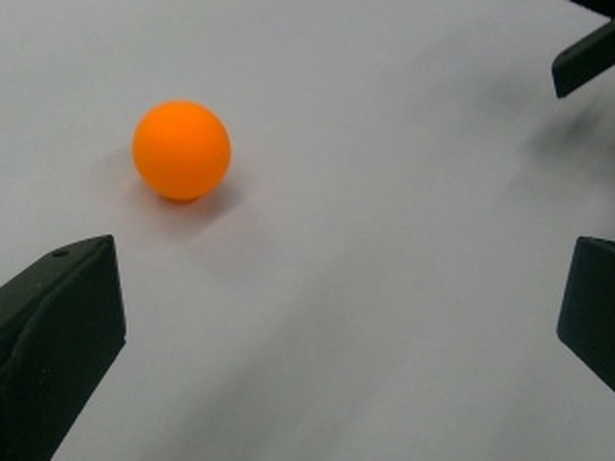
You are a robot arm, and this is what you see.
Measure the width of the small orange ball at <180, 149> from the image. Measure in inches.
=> Looks like 1.5 in.
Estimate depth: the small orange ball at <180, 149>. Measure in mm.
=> Close to 172 mm.
